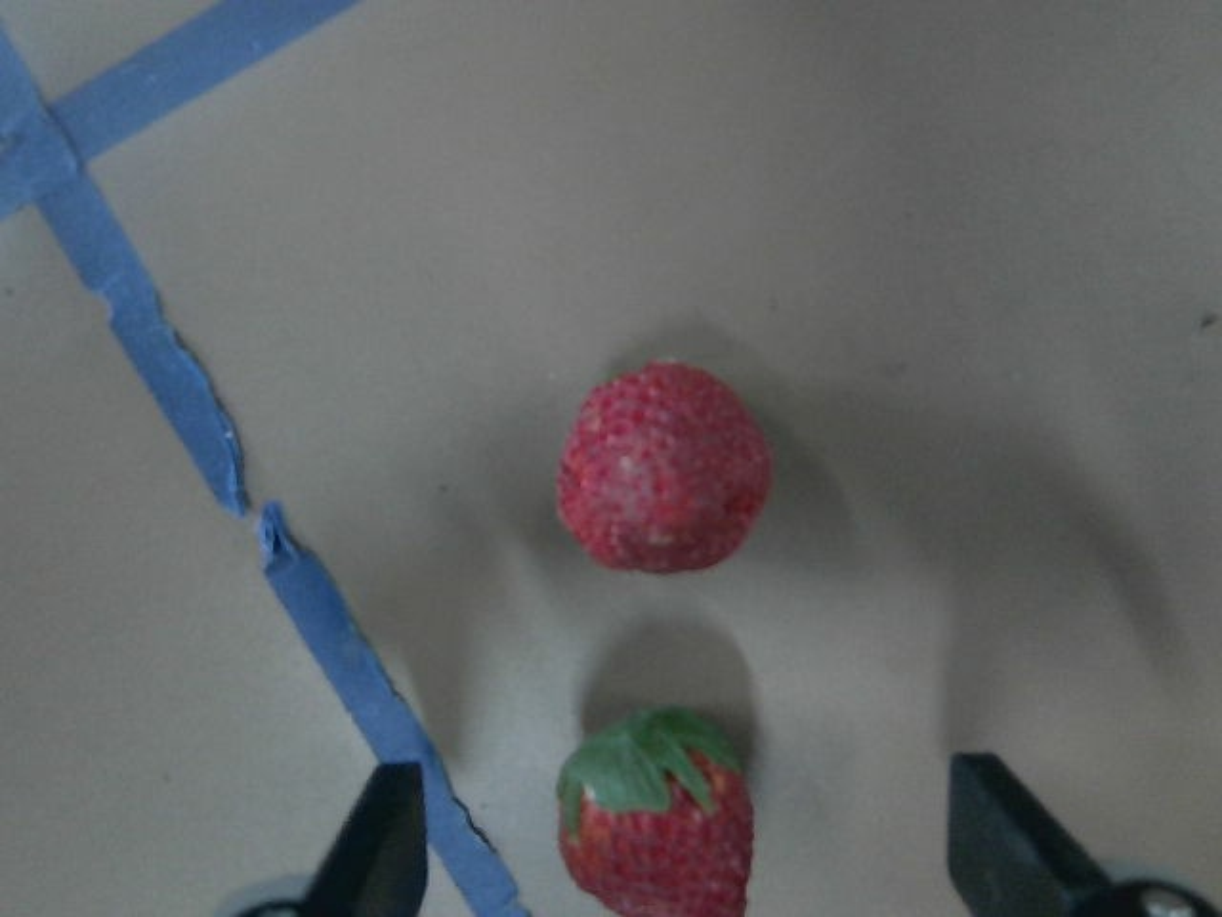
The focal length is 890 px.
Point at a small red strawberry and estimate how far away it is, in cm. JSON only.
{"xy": [655, 803], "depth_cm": 13.2}
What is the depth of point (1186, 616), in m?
0.15
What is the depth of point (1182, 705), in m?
0.15
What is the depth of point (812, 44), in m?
0.13
